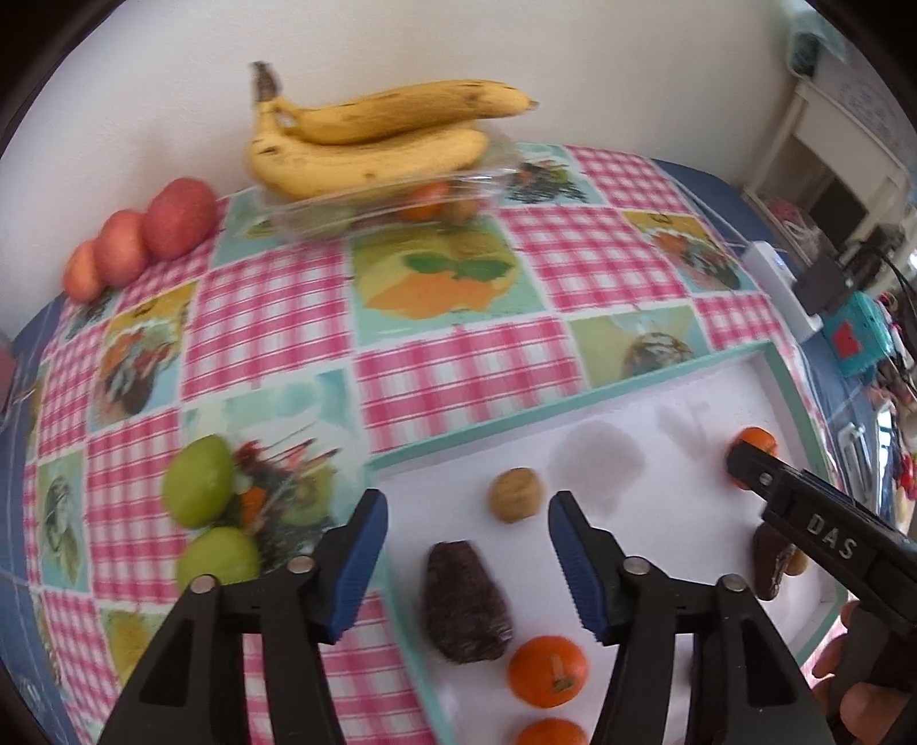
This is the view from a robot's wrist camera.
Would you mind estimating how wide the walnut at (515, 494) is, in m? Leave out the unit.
0.027
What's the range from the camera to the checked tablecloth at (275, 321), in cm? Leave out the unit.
19.4
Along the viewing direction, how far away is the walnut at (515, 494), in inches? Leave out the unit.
5.8
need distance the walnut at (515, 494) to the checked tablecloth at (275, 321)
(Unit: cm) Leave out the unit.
17.4
